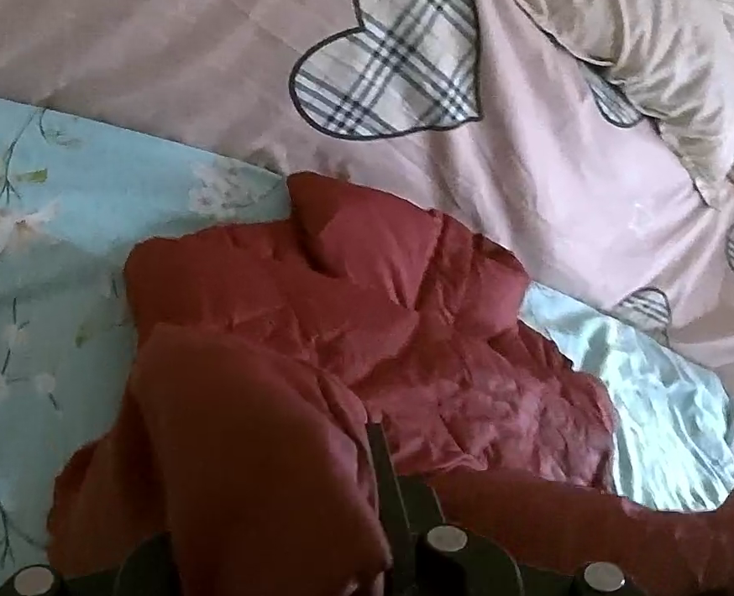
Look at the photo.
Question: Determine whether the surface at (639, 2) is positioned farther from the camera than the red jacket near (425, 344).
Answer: yes

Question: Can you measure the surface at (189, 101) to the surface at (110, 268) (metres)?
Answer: about 0.170m

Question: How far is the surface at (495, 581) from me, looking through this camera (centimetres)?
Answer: about 7.2cm

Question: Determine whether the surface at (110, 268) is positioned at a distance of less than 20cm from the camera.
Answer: no

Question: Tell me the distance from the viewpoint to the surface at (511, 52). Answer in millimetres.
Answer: about 463mm

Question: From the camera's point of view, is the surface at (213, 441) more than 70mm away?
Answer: yes

